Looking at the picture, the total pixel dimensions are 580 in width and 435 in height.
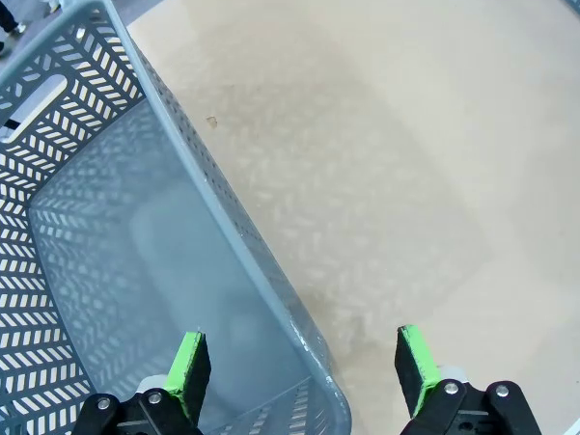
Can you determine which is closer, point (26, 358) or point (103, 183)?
point (26, 358)

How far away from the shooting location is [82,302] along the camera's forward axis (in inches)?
10.59

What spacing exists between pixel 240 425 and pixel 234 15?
36.0cm

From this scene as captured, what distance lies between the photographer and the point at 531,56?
10.04 inches

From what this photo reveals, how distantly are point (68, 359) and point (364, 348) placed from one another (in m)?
0.252

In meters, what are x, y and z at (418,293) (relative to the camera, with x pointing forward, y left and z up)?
(0.236, -0.092, -0.055)

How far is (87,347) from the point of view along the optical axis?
26.1 cm

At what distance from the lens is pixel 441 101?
0.851 feet

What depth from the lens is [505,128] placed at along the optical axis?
0.247m

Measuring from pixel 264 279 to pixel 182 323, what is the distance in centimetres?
15.7

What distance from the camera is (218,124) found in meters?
0.283

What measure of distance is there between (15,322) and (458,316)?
0.349 m

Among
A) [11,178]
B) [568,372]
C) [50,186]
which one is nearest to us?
[568,372]

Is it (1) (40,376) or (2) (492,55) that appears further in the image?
(2) (492,55)

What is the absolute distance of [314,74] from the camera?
27.9 centimetres

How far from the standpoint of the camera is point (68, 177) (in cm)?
29.4

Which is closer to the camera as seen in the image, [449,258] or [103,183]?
[449,258]

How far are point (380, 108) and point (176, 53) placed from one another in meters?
0.204

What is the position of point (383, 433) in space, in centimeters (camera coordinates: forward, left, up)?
(21.9, -7.0, -16.1)

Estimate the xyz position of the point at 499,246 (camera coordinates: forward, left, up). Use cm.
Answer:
(23.2, -15.9, -2.1)

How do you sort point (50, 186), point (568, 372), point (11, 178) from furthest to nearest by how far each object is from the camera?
point (50, 186) → point (11, 178) → point (568, 372)

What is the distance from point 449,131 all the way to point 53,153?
0.354 m

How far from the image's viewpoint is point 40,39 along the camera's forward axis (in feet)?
0.594
